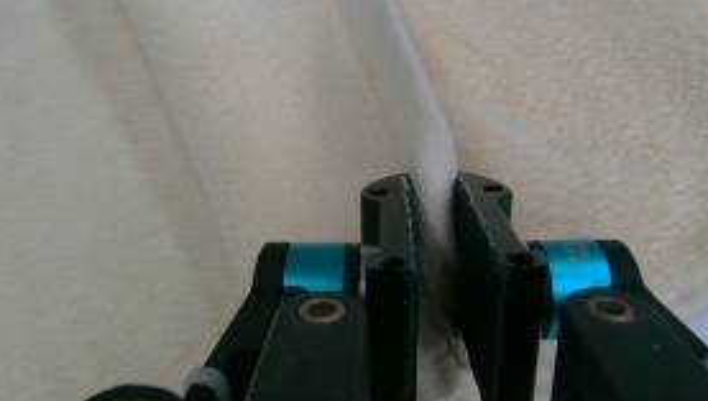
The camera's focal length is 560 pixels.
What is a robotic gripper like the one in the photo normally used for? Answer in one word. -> Grasping
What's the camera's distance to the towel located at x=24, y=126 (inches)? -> 7.7 inches
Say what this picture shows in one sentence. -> A black gripper with teal-blue parts is pinching a fold of soft, pale cream fabric.
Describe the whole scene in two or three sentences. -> The view looks along a black two-jaw gripper with shiny blue cylindrical parts on either side. Between its jaws is a fold of pale, soft-looking fabric. The same kind of cream-colored cloth fills most of the background, with gentle creases running through it.
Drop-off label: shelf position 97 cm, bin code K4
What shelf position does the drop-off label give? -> 97 cm
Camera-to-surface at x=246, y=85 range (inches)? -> 6.9 inches
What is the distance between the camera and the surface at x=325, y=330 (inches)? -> 2.6 inches
